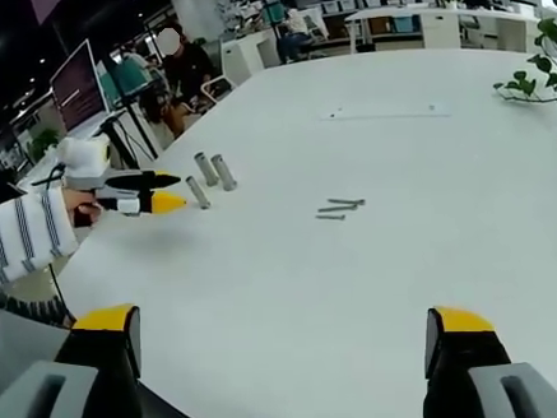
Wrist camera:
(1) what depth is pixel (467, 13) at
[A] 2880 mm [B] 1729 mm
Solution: [B] 1729 mm
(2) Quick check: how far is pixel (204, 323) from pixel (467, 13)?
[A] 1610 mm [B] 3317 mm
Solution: [B] 3317 mm
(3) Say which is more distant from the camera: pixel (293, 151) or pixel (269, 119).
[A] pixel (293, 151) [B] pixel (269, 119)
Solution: [B] pixel (269, 119)
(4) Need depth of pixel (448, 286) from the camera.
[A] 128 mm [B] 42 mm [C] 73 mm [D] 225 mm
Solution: [D] 225 mm
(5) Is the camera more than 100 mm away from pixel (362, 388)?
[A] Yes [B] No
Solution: [A] Yes
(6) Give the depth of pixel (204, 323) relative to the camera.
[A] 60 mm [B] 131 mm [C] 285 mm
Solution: [C] 285 mm
